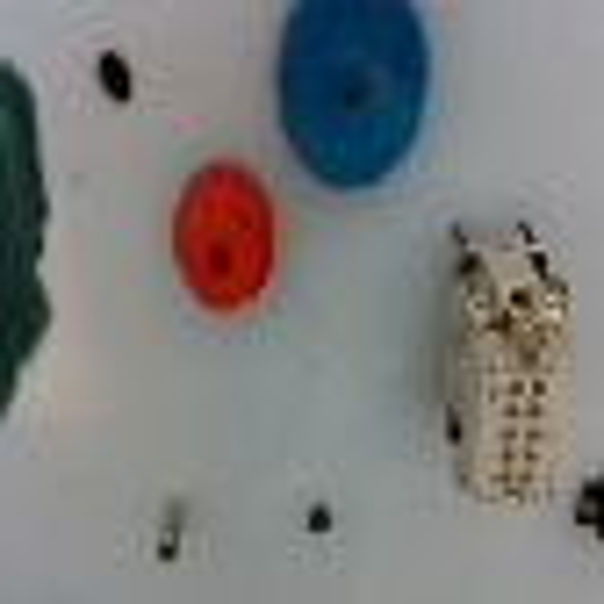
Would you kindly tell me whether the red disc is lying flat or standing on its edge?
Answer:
The red disc is lying flat on the surface.
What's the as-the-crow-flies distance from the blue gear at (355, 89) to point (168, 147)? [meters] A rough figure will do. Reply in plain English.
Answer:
I'd say 0.13 m.
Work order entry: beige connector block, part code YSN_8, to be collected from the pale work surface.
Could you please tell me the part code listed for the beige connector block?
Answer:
The part code listed for the beige connector block is YSN_8.
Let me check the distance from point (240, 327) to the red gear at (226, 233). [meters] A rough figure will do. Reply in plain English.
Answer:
The distance is about 0.07 m.
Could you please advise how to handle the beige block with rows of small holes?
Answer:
Please grip it gently by its plain sides, keeping clear of the holes and the metal parts at its end.
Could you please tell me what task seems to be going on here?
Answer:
Sorting or picking small mechanical parts
